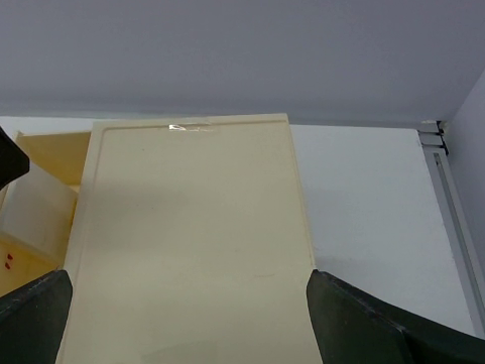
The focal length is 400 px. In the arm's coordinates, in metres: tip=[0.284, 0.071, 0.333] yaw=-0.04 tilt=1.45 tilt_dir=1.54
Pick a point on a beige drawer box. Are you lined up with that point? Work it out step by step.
Beige drawer box: at (188, 260)
Going straight down, the gripper lands at: (198, 354)
Offset right in the image: about -0.005 m
Offset up in the image: about 0.062 m
Image right, in the arm's axes = (cos(yaw), sin(yaw)) = (cos(-0.04), sin(-0.04)) = (0.999, -0.040)
Image up, in the arm's axes = (-sin(yaw), cos(yaw)) = (0.040, 0.999)
Move = offset right * image right + offset up * image up = -0.005 * (0.999, -0.040) + 0.062 * (0.040, 0.999) = (-0.003, 0.062) m
New position = tip + move = (0.284, 0.071) + (-0.003, 0.062) = (0.281, 0.133) m
Length of the move = sqrt((-0.003)^2 + 0.062^2) = 0.062 m
Lined up (within 0.02 m)? 0.062 >= 0.02, so no
